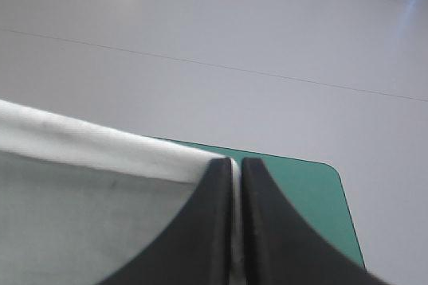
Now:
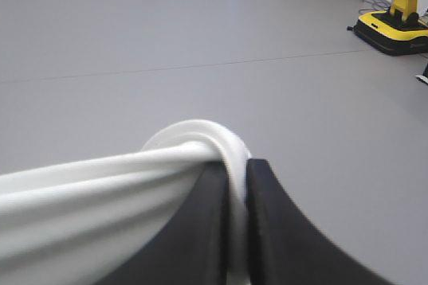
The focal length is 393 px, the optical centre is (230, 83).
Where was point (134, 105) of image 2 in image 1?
[291, 109]
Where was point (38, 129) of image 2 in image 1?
[205, 106]
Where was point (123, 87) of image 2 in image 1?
[283, 89]
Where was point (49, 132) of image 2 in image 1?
[213, 112]
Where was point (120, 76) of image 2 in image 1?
[282, 77]
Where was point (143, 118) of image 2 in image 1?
[298, 124]
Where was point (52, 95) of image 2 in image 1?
[221, 79]
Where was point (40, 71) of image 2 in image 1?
[214, 55]
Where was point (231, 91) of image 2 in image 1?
[394, 123]
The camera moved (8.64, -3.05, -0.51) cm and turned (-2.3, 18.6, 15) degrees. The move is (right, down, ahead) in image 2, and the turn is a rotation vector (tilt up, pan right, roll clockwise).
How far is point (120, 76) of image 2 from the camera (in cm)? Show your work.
Match in image 1: (282, 77)
Lens distortion: small
Without the rotation = (282, 77) rotated by (2.3, -18.6, -15) degrees = (149, 65)
Disparity in x = 149 - 120 = 29 px
Pixels from centre = 149 - 230 = -81 px
Depth = (focal length · move right - pixels from centre · move ahead) / disparity = (393 · 8.64 - (-81) · (-0.51)) / 29 = (3395.52 - 41.31) / 29 = 3354.21 / 29 = 115.7 cm
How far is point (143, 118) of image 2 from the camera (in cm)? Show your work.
Match in image 1: (298, 124)
Lens distortion: small
Without the rotation = (298, 124) rotated by (2.3, -18.6, -15) degrees = (177, 106)
Disparity in x = 177 - 143 = 34 px
Pixels from centre = 177 - 230 = -53 px
Depth = (focal length · move right - pixels from centre · move ahead) / disparity = (393 · 8.64 - (-53) · (-0.51)) / 34 = (3395.52 - 27.03) / 34 = 3368.49 / 34 = 99.1 cm
